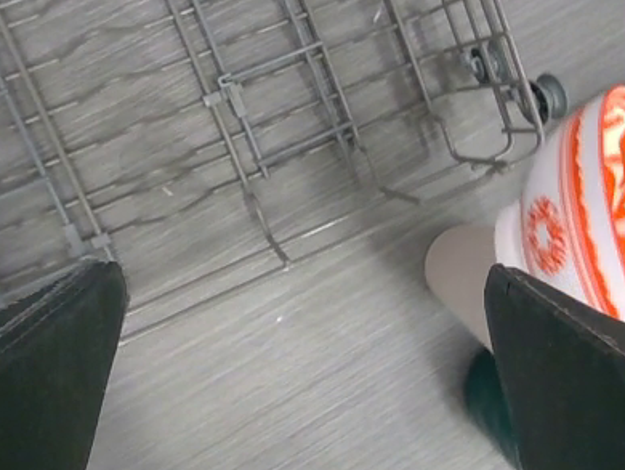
closest between the surface at (170, 36) and the surface at (415, 311): The surface at (170, 36).
depth to the surface at (604, 388): 9.1 centimetres.
camera-to-surface at (290, 161) distance: 43.0 centimetres.
distance from camera to the surface at (13, 202): 39.9 centimetres.
the surface at (463, 255) depth estimate: 38.9 centimetres.
measured depth of the surface at (172, 148): 41.6 centimetres.
line length the surface at (172, 148) to the surface at (290, 161): 8.0 centimetres.
